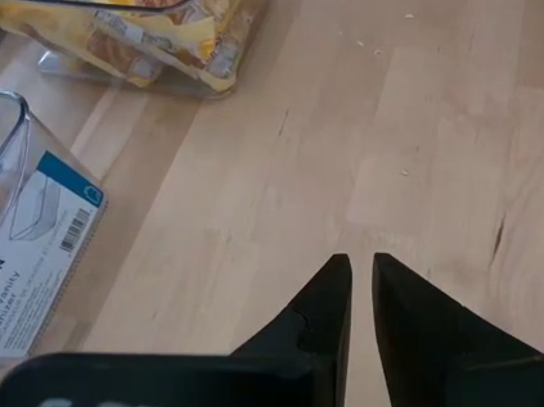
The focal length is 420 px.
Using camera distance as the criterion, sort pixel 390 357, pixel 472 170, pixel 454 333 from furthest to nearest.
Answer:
pixel 472 170 → pixel 390 357 → pixel 454 333

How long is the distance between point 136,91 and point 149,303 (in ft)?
0.606

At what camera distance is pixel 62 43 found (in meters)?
0.345

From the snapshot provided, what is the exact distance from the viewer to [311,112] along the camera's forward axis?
31.8 centimetres

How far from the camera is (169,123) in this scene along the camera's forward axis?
344 mm

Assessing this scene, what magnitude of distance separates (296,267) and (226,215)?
6.4 centimetres

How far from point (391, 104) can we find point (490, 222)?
0.114 meters

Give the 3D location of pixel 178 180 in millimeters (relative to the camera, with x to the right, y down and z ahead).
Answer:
(-69, -17, 320)

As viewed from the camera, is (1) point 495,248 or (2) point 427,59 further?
(2) point 427,59

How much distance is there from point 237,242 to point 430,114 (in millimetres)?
167

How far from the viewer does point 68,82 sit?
389 millimetres

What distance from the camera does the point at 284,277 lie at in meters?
0.269

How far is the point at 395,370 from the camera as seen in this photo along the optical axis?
81 mm

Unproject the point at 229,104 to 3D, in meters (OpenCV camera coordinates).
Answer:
(-0.033, -0.080, 0.339)

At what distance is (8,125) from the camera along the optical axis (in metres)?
0.381

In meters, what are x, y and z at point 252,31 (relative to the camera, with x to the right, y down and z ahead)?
(-0.016, -0.152, 0.367)

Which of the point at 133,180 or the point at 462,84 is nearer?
the point at 462,84

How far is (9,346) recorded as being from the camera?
0.244m

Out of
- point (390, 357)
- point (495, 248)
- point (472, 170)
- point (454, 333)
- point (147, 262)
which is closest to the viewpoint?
point (454, 333)

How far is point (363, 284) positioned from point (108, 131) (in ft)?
0.787

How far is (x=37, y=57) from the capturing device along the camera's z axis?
0.412 metres

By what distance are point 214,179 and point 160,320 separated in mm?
104
